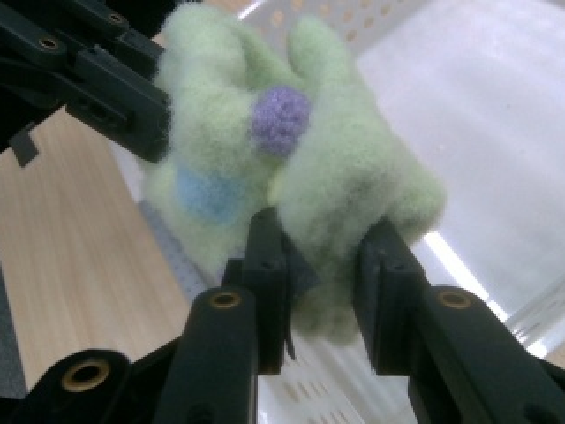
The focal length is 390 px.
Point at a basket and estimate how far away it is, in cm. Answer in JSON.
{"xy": [511, 82], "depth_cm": 23.9}
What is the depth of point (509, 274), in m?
0.196
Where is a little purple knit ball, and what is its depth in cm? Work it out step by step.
Location: (281, 106)
Opposite edges: (254, 105), (301, 133)
Span in the image = √((301 - 254)² + (133 - 105)²) = 55 px
Physical span ≈ 1.3 cm
Distance = focal length × physical span / span in the image = 390 × 1.3 / 55 = 9.2 cm
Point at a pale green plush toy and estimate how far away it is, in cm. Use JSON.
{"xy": [285, 142], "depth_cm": 8.9}
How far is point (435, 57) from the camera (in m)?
0.263
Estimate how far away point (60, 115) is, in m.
0.364
